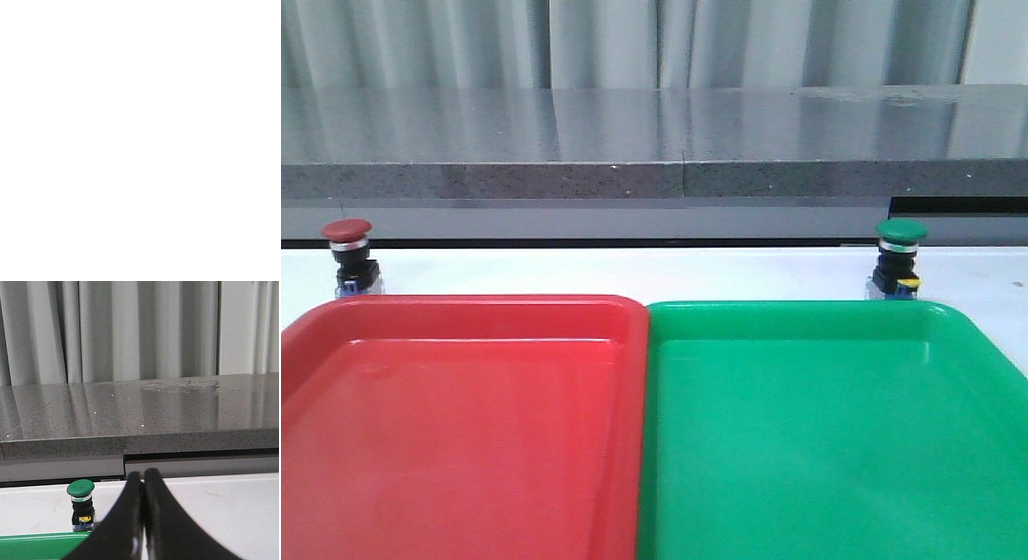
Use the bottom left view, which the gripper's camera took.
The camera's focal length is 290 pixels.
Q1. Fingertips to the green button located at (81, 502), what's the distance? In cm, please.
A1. Roughly 31 centimetres.

